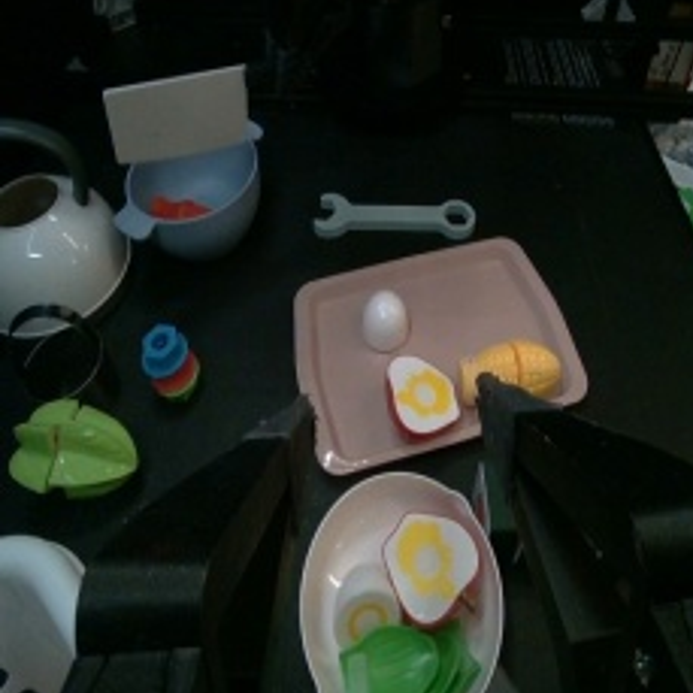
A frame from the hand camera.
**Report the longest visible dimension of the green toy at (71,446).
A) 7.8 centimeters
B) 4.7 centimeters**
A

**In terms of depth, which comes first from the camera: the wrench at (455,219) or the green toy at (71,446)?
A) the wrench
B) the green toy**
B

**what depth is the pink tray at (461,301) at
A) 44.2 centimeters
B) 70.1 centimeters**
A

